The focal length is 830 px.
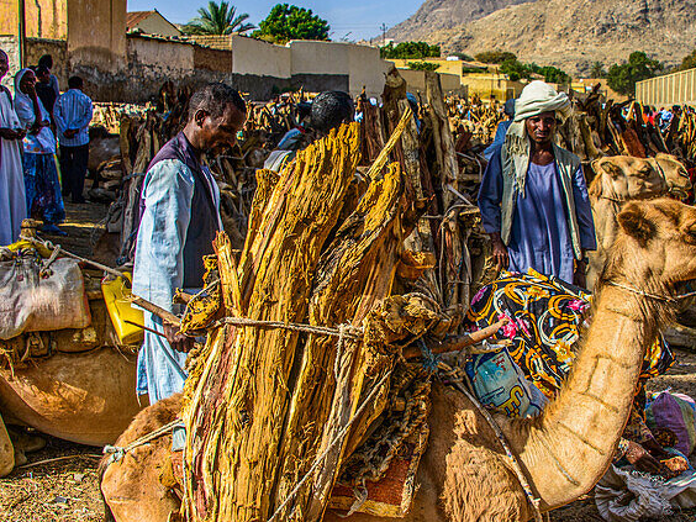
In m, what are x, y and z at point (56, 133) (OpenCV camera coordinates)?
(-4.49, -1.98, 13.53)

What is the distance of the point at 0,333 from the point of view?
175 inches

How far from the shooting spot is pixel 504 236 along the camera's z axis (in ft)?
18.3

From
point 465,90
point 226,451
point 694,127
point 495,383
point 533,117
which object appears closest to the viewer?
point 226,451

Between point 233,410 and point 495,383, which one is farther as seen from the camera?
point 495,383

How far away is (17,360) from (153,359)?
3.06ft

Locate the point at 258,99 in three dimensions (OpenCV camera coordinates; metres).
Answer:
(-3.85, -7.12, 37.24)

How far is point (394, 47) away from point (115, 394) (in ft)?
240

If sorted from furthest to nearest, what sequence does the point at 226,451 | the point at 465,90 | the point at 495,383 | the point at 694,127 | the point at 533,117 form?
the point at 465,90 > the point at 694,127 > the point at 533,117 > the point at 495,383 > the point at 226,451

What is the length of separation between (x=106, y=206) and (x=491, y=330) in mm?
13251

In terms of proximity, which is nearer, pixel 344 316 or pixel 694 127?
pixel 344 316

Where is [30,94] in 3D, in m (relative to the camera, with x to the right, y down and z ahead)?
(-4.33, -2.30, 12.02)

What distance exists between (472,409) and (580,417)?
16.1 inches

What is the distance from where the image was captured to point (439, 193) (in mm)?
7648

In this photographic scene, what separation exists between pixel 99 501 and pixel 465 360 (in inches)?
80.2

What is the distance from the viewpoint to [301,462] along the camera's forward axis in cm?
293

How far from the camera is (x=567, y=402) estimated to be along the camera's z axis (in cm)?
308

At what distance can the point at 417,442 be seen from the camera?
3.02 metres

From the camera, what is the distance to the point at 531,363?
411cm

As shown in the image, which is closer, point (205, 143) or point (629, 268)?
point (629, 268)

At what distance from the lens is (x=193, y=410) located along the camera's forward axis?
310 centimetres

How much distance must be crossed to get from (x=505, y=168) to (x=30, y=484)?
3.41 metres

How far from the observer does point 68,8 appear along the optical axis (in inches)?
1046
